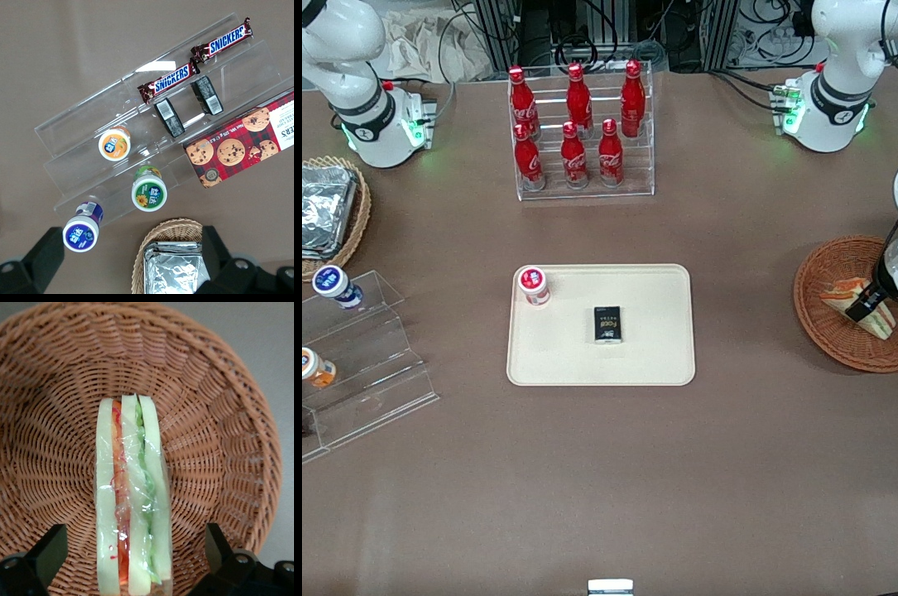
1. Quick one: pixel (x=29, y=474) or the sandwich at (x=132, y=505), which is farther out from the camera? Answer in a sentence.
Pixel (x=29, y=474) is further away.
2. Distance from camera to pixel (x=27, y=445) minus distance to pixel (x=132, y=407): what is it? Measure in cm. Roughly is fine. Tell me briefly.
6 cm behind.
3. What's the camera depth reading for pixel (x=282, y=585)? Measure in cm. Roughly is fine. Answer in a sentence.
The depth is 9 cm.
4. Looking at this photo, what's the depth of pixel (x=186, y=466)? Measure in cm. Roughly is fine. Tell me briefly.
Somewhere near 23 cm.
